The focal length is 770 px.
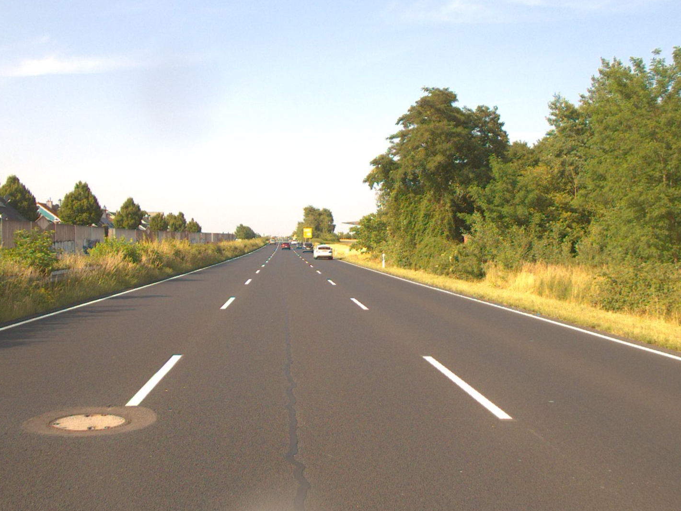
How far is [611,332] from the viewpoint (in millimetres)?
14984

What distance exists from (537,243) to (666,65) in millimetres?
11500

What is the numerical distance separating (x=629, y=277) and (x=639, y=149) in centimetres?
862

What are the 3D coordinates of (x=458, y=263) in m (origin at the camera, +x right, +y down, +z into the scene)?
(6.50, 0.43, 43.00)

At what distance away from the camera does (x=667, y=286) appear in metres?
23.8

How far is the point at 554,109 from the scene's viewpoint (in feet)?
167

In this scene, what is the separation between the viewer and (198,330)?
13.8 m

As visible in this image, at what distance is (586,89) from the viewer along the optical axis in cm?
5288

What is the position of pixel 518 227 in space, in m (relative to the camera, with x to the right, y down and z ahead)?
(10.49, -1.59, 46.21)

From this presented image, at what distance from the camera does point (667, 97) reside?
32252 millimetres

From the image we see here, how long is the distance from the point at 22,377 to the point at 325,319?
7899 millimetres

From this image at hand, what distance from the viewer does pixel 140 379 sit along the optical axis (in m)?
8.85

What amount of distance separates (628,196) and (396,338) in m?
20.4

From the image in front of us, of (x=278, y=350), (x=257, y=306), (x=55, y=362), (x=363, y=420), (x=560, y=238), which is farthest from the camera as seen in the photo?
(x=560, y=238)

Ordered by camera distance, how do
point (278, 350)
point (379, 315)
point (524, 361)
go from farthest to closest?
point (379, 315), point (278, 350), point (524, 361)

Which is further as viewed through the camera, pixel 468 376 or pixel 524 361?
pixel 524 361

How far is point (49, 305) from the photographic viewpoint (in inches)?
702

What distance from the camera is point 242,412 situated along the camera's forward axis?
7176 mm

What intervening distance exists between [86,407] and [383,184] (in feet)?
161

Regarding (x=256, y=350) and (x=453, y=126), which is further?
(x=453, y=126)

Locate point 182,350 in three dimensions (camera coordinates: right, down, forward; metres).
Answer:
(-2.29, 1.31, 11.14)

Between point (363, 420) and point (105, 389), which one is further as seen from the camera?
point (105, 389)

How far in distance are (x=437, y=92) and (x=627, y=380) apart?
142 feet
